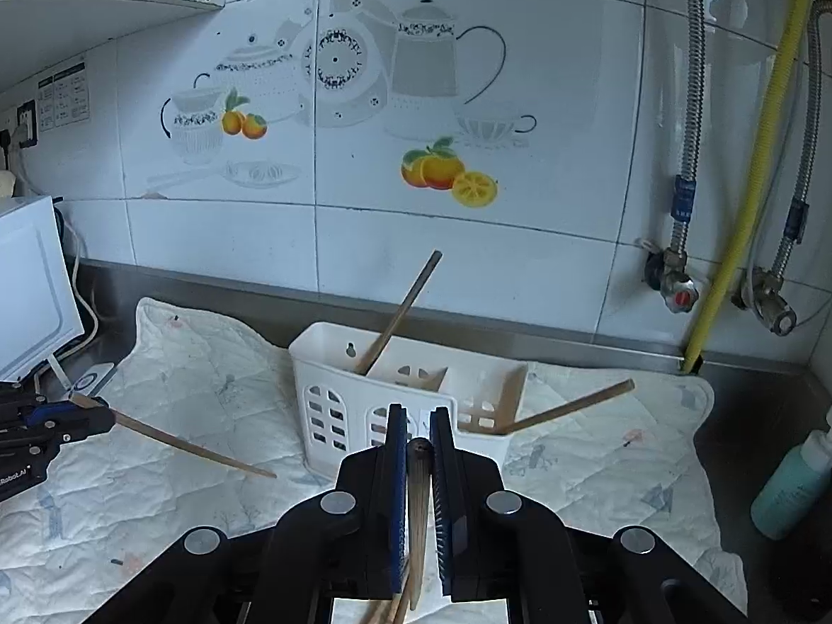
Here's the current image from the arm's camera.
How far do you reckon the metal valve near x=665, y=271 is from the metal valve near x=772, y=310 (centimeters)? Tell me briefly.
Straight line: 13.1 cm.
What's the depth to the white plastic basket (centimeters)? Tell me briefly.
The depth is 35.8 cm.
